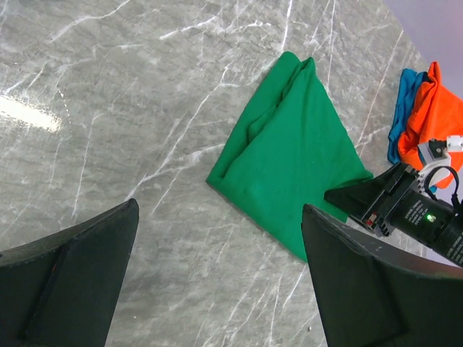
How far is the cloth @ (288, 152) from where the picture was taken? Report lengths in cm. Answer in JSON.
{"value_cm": 38.1}

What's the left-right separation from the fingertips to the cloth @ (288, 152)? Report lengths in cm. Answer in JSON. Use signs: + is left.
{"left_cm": -8.1}

